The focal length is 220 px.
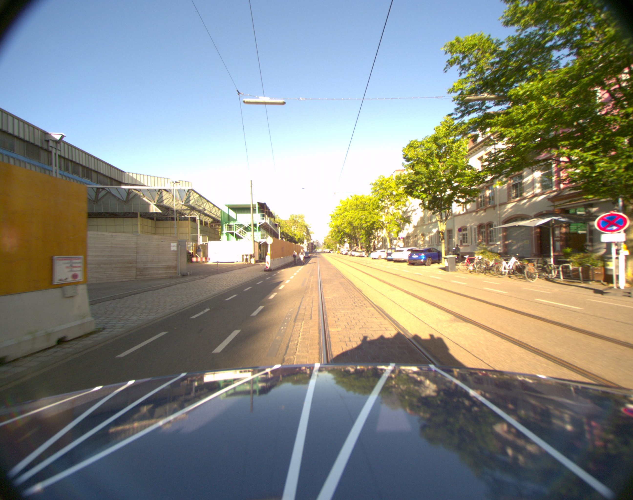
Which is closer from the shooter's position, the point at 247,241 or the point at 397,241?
the point at 247,241

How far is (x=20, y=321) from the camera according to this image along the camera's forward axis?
3.56m

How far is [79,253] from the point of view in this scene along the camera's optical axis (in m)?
4.46

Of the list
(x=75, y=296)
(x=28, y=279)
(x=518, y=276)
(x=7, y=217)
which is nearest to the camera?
(x=7, y=217)

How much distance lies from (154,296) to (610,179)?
16.9m

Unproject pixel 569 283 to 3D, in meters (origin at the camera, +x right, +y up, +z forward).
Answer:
(9.64, -1.18, 8.51)

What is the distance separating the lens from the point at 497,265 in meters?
11.0

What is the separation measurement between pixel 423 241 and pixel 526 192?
16.3 m

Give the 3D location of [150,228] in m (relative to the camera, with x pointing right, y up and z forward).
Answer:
(-22.53, 3.21, 29.95)

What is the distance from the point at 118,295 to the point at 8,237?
255 inches

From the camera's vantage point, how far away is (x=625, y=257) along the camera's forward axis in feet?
24.4

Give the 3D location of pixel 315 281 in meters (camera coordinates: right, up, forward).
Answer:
(-0.09, -1.43, 11.08)

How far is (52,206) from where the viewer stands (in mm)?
4018

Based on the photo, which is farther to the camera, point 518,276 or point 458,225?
point 458,225

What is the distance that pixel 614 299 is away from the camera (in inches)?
243

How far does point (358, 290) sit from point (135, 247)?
469 inches

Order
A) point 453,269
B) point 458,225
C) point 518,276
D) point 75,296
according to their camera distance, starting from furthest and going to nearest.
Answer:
point 458,225, point 453,269, point 518,276, point 75,296

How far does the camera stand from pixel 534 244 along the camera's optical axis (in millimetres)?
15394

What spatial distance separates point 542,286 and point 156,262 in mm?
18103

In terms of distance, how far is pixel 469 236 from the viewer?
2203 cm

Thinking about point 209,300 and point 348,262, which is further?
point 348,262

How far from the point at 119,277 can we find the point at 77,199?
9074 mm

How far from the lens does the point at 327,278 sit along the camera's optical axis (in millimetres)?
11788
